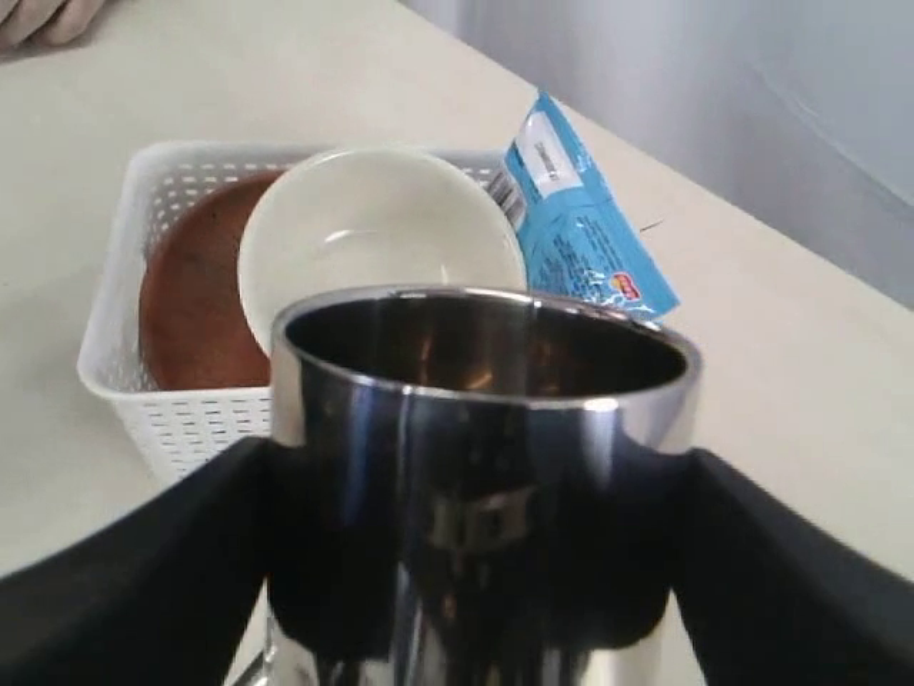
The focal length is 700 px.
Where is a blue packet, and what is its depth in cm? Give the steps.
Position in the image: (586, 253)
Endpoints: (522, 252), (611, 197)
Size in pixels = √((611 − 522)² + (252 − 197)²) = 105 px
True size ≈ 4.6 cm
Depth = focal length × true size / size in pixels = 700 × 4.6 / 105 = 30.7 cm
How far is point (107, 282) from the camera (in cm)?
27.9
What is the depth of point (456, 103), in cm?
54.3
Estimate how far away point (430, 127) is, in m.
0.520
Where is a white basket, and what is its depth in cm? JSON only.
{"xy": [179, 428], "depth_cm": 26.2}
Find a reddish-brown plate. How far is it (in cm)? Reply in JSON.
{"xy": [197, 343], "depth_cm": 31.0}
